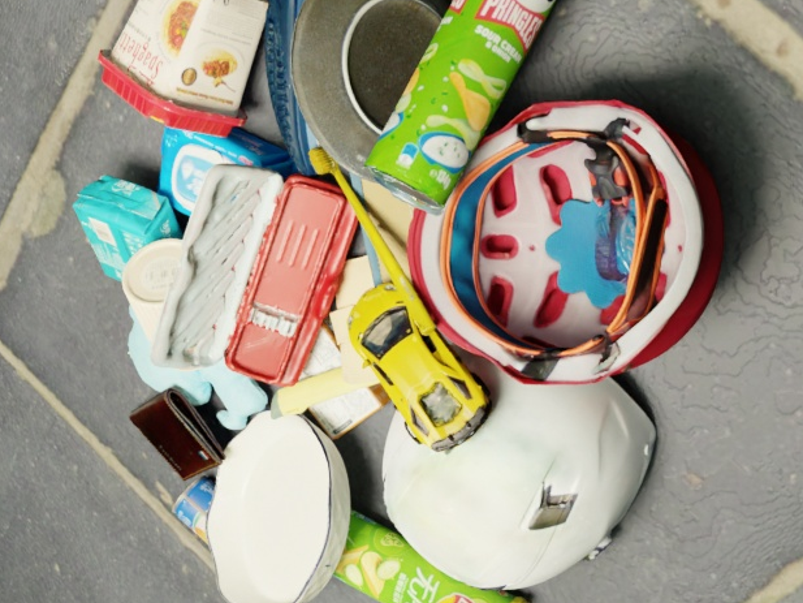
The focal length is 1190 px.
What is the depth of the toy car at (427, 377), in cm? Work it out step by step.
Opposite edges: (363, 295), (468, 437)
Real span: about 14.3 cm
Apparent span = sqrt((468 - 363)^2 + (437 - 295)^2) = 177 px
Depth = focal length * real span / apparent span = 1190 * 14.3 / 177 = 96.1 cm
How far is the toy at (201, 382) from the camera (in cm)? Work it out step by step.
Opposite edges: (128, 334), (263, 411)
Real span: about 15.9 cm
Apparent span = sqrt((263 - 128)^2 + (411 - 334)^2) = 155 px
Depth = focal length * real span / apparent span = 1190 * 15.9 / 155 = 122.1 cm
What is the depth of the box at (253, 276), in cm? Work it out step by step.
Opposite edges: (304, 176), (245, 376)
Real span: about 18.7 cm
Apparent span = sqrt((304 - 245)^2 + (376 - 176)^2) = 209 px
Depth = focal length * real span / apparent span = 1190 * 18.7 / 209 = 106.5 cm
